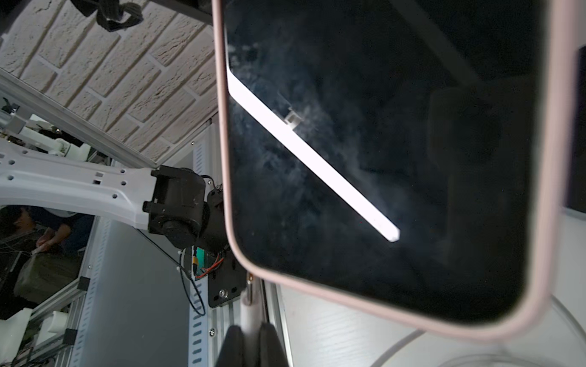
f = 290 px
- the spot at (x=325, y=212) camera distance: 76 millimetres.
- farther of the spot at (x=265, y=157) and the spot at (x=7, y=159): The spot at (x=7, y=159).
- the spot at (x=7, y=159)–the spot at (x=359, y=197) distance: 369 millimetres.
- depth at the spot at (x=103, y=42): 484 millimetres.
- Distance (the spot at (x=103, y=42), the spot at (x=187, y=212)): 368 millimetres.
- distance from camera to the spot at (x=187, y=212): 369 millimetres.
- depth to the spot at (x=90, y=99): 552 millimetres.
